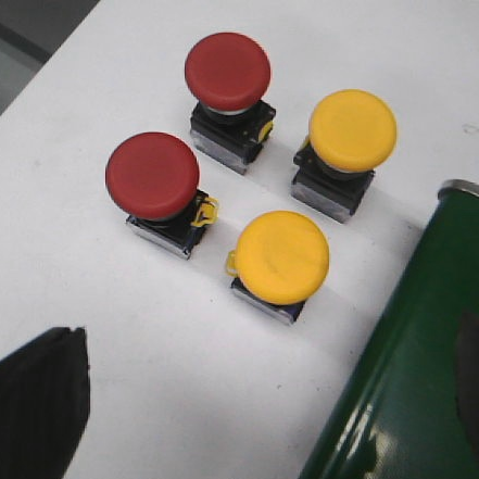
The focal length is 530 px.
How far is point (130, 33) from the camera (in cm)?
32.6
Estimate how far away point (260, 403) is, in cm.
26.5
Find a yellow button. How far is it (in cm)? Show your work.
Location: (353, 124)
Edge pixels: (310, 130), (395, 130)
Apparent span = 395 - 310 = 85 px
True span ~ 3.7 cm
Depth = focal length * true span / apparent span = 530 * 3.7 / 85 = 23.1 cm
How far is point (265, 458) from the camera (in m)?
0.259
